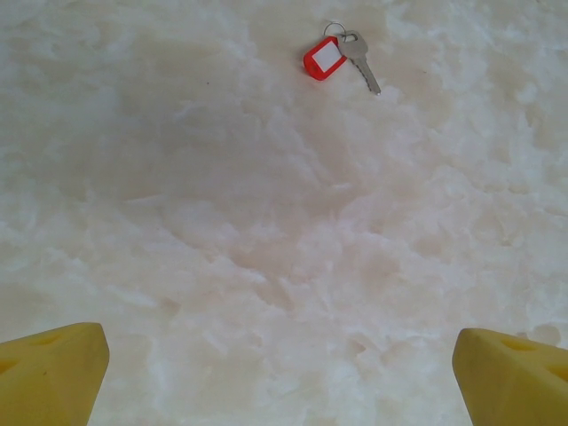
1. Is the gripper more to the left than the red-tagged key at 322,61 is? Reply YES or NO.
YES
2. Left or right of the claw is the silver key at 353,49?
Right
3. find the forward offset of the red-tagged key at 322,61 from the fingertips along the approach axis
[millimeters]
207 millimeters
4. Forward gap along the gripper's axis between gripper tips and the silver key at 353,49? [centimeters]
22.5 centimeters
